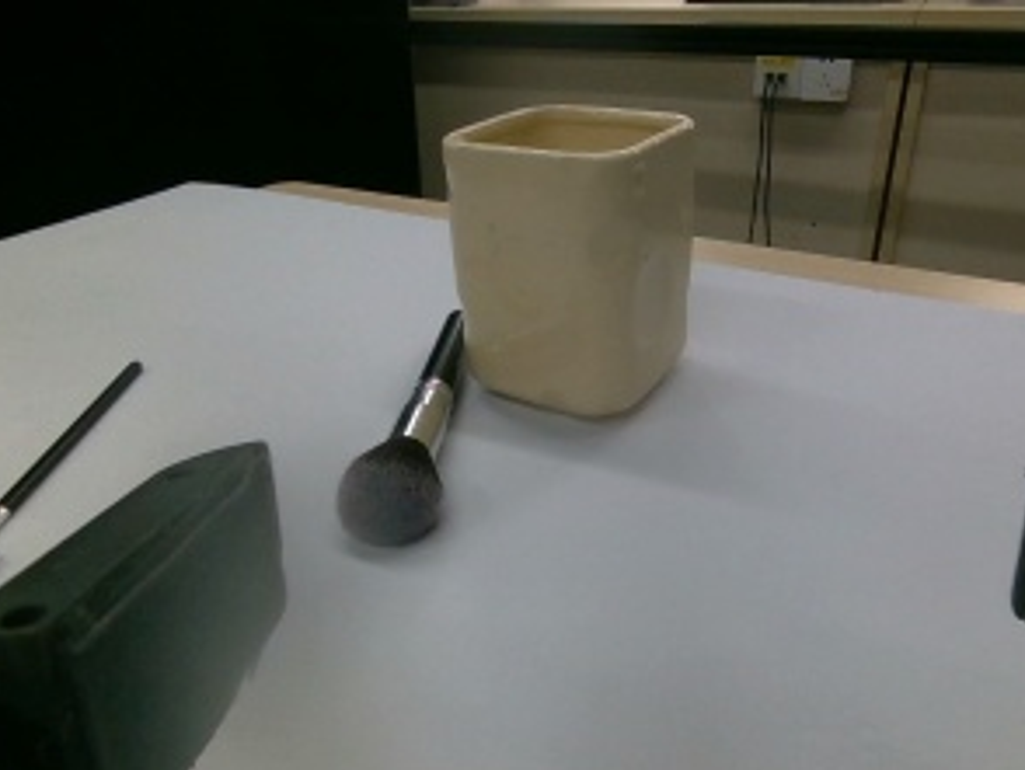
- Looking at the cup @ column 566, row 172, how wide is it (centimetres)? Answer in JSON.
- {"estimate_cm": 9.5}
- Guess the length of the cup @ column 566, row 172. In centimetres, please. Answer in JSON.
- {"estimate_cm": 13.5}
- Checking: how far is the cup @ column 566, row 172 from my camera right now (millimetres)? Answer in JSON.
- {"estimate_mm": 258}
